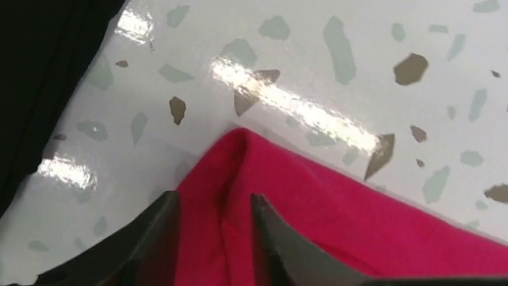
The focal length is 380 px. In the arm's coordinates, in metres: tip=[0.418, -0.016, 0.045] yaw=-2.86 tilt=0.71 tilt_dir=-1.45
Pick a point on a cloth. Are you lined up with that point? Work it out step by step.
Cloth: at (380, 235)
Spot straight below the gripper: (208, 183)
Error right in the picture ~ 0.085 m
Error up in the picture ~ -0.029 m
Picture right, in the arm's axes = (cos(yaw), sin(yaw)) = (cos(-2.86), sin(-2.86)) = (-0.961, -0.278)
Picture up, in the arm's axes = (-sin(yaw), cos(yaw)) = (0.278, -0.961)
Move = error right * picture right + error up * picture up = 0.085 * (-0.961, -0.278) + (-0.029) * (0.278, -0.961) = (-0.090, 0.004) m
Goal = tip + move = (0.418, -0.016) + (-0.090, 0.004) = (0.328, -0.012) m
Length of the move = sqrt((-0.090)**2 + 0.004**2) = 0.090 m
Lined up (within 0.02 m)? 0.090 >= 0.02, so no
